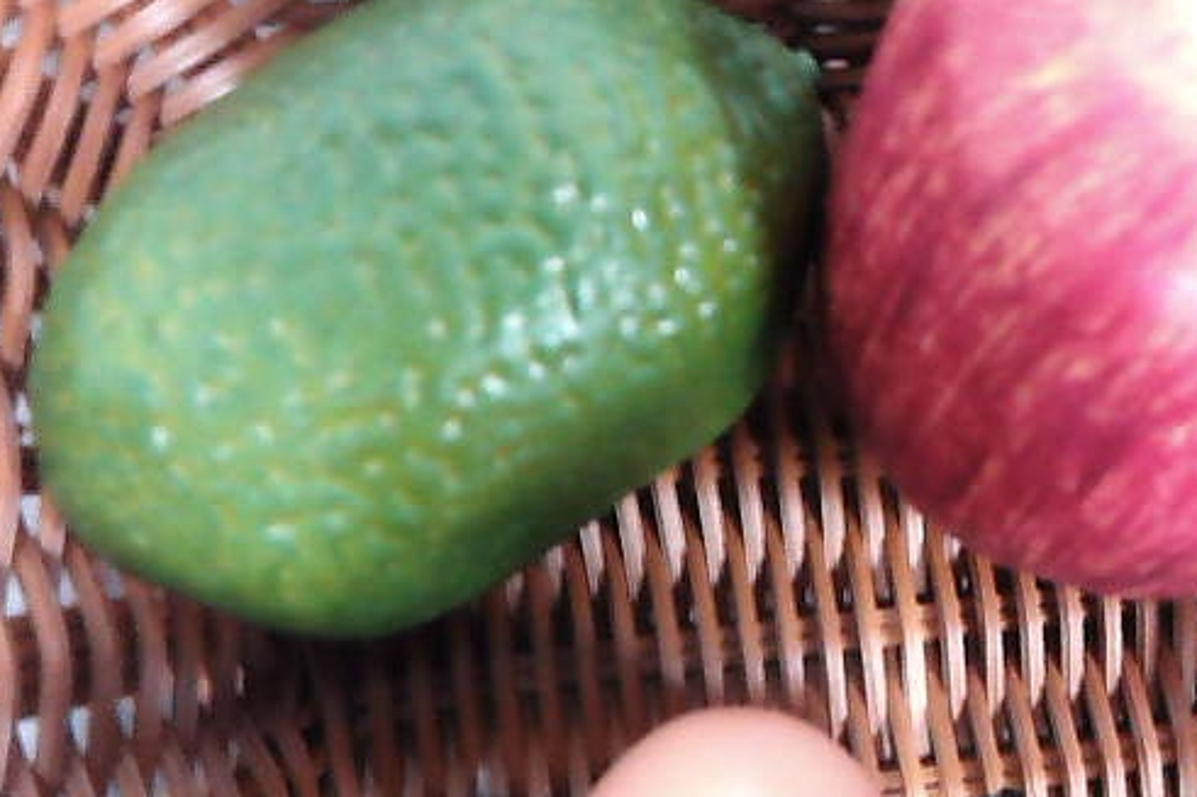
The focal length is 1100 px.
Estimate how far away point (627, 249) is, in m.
0.10
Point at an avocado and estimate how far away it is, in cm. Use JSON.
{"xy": [466, 269], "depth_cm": 9.1}
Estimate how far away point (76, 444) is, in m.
0.10
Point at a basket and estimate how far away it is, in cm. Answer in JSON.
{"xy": [179, 776], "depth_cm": 12.1}
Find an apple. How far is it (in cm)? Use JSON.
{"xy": [1166, 269], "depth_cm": 8.0}
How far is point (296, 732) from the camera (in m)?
0.14
